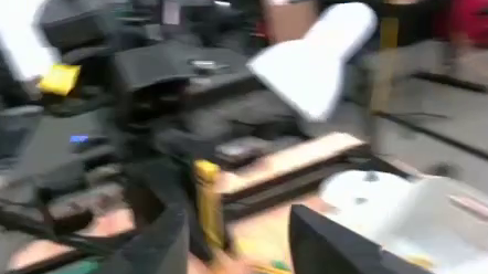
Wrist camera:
1. How far do I need to slide sideways to line up with the yellow stub near x=56, y=84 (m)? Just the number. Use signs: + is right.
-0.129
2. In the tool frame, where vertically is the yellow stub near x=56, y=84 compared with the gripper's line of pointing (m)? Just the number. Positive means down.
-0.012
3. Given the gripper's current pointing direction, how far ahead of the fingertips is the yellow stub near x=56, y=84 (m)? Just the number.
0.181
